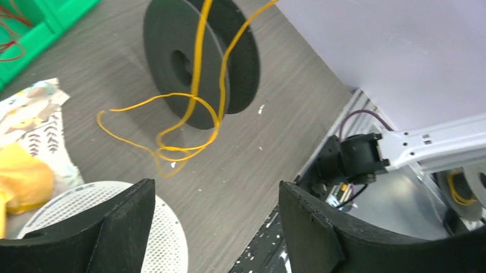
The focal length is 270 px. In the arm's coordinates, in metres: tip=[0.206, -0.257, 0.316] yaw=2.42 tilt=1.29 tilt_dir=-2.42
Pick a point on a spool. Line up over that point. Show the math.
Spool: pixel (173, 15)
Going straight down, the gripper lands at: (134, 233)
Error right in the image ≈ -0.007 m (as if seen from straight overhead; perspective puts the point's pixel right of the landing spot)
Error up in the image ≈ 0.260 m
Image right, in the arm's axes = (cos(yaw), sin(yaw)) = (cos(2.42), sin(2.42)) = (-0.751, 0.661)
Image up, in the arm's axes = (-sin(yaw), cos(yaw)) = (-0.661, -0.751)
Move = error right × image right + error up × image up = -0.007 × (-0.751, 0.661) + 0.260 × (-0.661, -0.751) = (-0.167, -0.200) m
Target = tip + move = (0.206, -0.257) + (-0.167, -0.200) = (0.039, -0.457) m
Distance to move = √((-0.167)² + (-0.200)²) = 0.261 m
Lined up before the move (within 0.02 m)? 0.261 ≥ 0.02, so no
